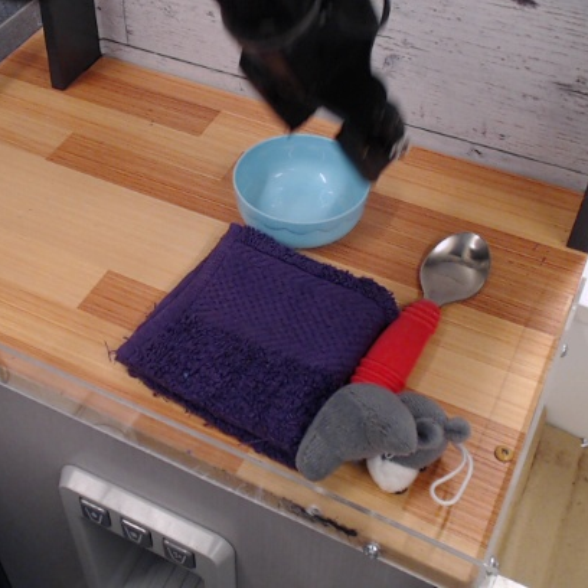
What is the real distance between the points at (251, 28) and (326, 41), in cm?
3.5
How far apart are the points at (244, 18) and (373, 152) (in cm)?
8.9
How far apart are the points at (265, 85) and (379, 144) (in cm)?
7.1
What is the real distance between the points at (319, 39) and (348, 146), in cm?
5.0
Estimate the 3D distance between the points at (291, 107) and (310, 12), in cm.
10.9
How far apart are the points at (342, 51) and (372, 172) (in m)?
0.06
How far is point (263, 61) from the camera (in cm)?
38.4
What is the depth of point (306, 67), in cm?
36.2
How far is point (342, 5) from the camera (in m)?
0.35
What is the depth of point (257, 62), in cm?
41.3
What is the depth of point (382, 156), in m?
0.41
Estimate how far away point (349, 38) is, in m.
0.37
